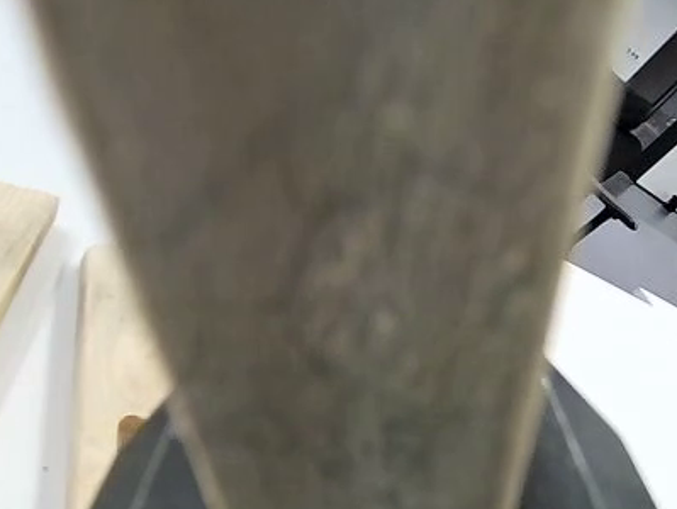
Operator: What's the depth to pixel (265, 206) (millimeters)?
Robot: 44 mm
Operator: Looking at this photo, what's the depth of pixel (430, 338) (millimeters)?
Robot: 48 mm
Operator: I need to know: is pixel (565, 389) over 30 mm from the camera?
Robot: yes
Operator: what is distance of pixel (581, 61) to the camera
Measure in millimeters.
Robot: 41 mm
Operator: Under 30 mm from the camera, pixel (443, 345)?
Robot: no
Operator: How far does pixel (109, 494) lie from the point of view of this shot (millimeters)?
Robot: 58 mm
